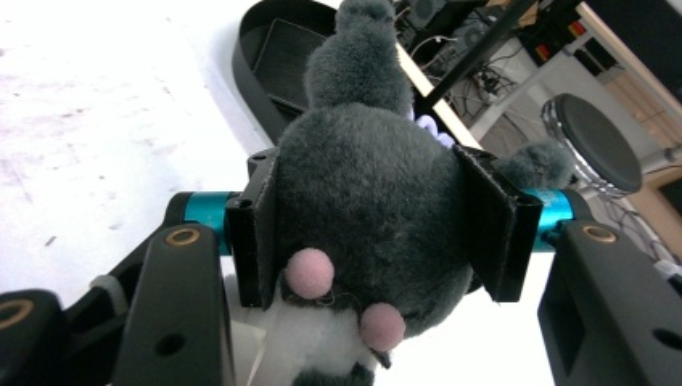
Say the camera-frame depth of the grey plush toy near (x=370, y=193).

0.094 meters.

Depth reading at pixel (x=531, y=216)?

0.079 meters.

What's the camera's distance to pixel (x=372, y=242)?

0.095 meters.

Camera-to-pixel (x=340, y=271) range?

0.097 meters.

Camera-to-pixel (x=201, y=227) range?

0.076 meters.

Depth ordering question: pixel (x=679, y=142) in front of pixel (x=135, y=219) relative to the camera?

No.

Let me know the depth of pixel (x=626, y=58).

1.073 meters.

